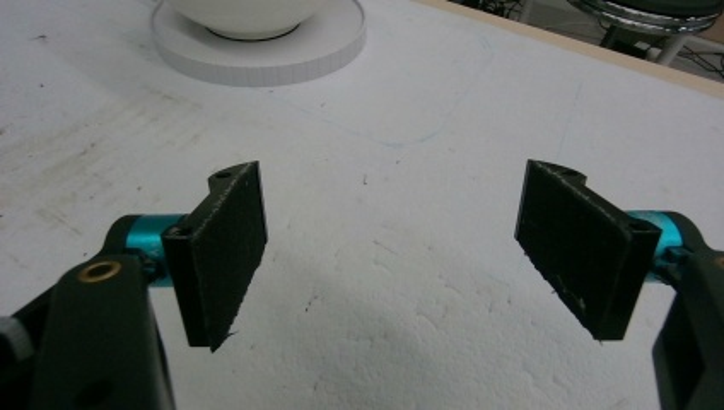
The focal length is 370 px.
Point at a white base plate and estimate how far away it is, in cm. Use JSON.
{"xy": [297, 57], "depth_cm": 25.6}
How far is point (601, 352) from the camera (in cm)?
14.8
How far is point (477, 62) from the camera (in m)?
0.289
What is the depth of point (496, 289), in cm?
16.4
